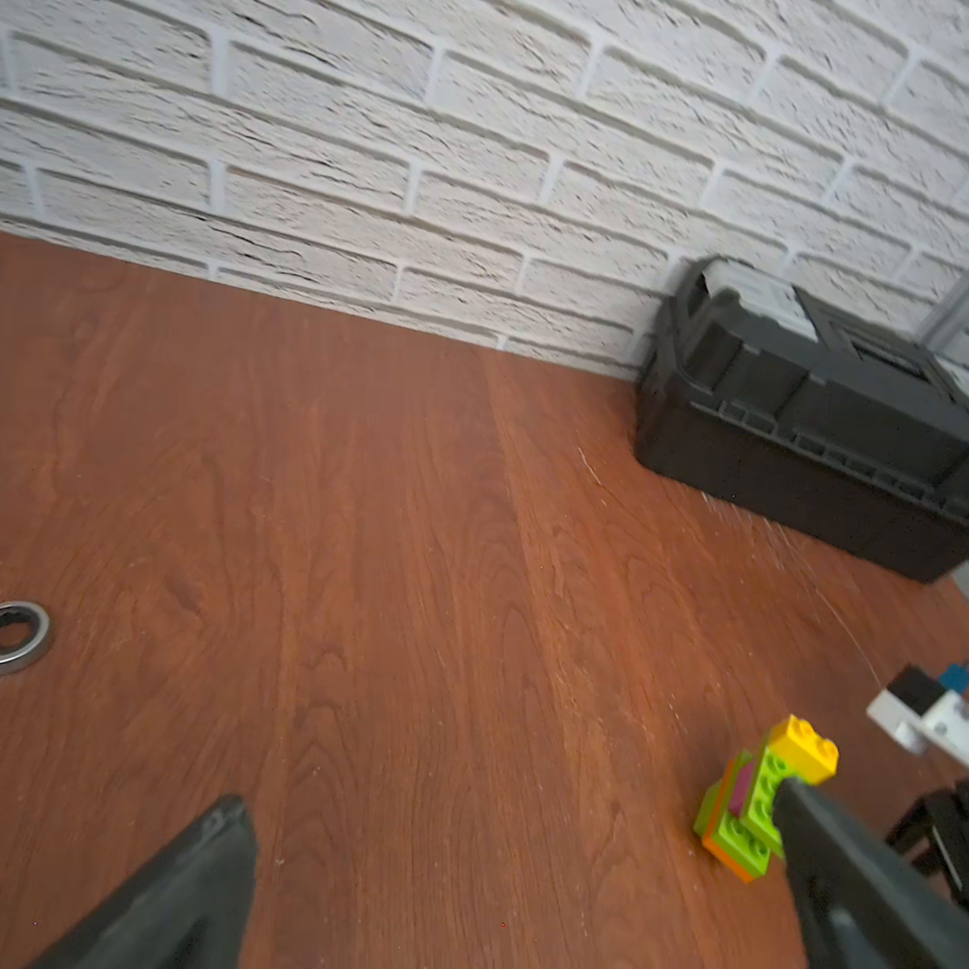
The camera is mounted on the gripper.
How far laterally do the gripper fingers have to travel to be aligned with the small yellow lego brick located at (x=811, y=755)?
right by 16.5 centimeters
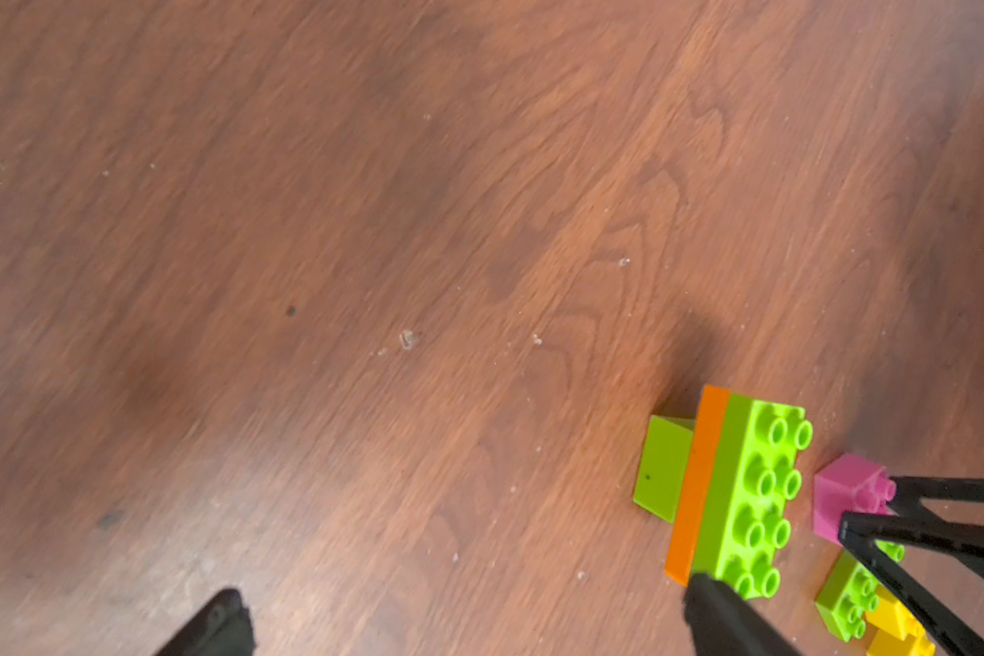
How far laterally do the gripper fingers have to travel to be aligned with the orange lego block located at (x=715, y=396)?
right by 8.3 centimeters
